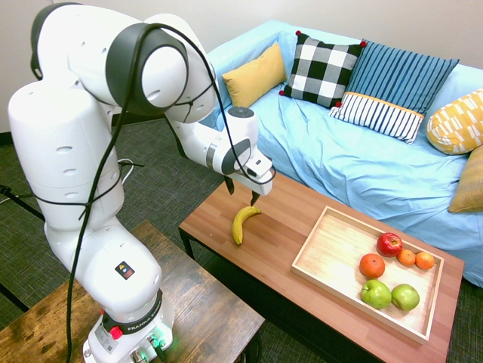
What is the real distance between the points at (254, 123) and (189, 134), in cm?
16.7
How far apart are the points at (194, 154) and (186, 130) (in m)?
0.071
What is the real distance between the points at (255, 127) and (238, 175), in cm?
19.0
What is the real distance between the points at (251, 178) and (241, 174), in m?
0.039
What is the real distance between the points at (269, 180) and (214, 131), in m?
0.225
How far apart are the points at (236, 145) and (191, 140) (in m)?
0.118
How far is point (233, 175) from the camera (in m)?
0.947
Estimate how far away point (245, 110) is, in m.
0.772
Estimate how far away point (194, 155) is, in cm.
77.4
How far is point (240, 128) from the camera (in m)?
0.750
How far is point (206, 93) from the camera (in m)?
0.530
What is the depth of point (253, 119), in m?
0.769
